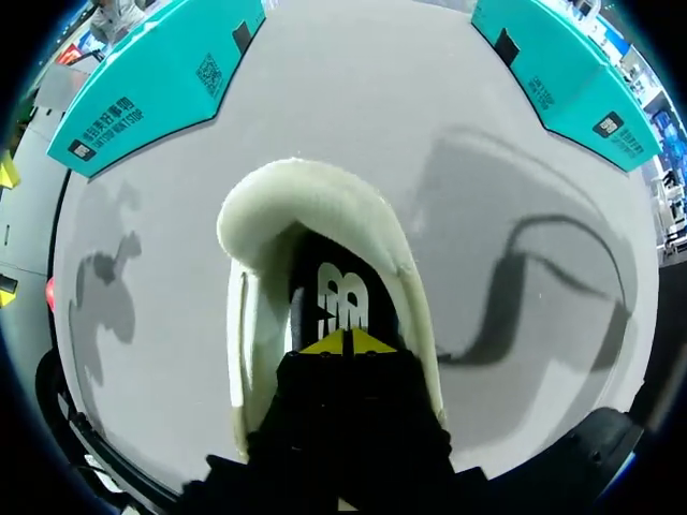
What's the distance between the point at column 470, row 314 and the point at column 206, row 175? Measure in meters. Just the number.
0.260
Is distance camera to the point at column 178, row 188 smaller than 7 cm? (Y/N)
N
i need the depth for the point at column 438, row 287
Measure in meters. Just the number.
0.156
